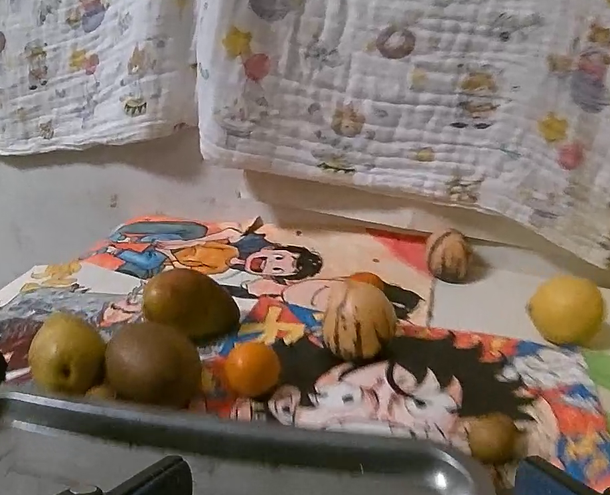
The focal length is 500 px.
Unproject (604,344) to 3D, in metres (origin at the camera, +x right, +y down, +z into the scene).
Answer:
(0.251, 0.074, 0.361)

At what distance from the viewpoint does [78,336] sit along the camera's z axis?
0.289 metres

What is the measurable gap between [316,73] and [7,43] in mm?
480

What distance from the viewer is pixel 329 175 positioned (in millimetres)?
494

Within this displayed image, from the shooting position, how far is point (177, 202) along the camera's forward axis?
2.000ft

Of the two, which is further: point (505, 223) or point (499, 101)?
point (505, 223)

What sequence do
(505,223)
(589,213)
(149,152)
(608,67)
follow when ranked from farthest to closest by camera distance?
1. (149,152)
2. (505,223)
3. (589,213)
4. (608,67)

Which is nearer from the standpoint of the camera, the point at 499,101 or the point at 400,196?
the point at 499,101

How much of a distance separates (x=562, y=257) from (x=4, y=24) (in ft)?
2.603

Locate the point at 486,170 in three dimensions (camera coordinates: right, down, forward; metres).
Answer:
(0.170, -0.078, 0.454)

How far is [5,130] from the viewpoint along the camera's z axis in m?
0.648

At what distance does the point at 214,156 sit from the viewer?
0.487 meters

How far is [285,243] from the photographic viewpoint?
550 mm

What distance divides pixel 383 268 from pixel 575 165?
0.216 meters

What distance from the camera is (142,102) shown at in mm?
533

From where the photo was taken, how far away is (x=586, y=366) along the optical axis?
1.067 feet

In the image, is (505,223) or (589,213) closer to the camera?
(589,213)

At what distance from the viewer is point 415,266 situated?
0.501 meters

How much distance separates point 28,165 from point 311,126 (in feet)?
1.517

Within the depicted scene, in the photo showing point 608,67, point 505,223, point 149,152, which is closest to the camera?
point 608,67

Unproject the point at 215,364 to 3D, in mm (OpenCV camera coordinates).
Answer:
(-63, 79, 338)

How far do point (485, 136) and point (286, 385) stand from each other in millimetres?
295

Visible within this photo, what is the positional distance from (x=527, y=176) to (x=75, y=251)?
0.607 metres
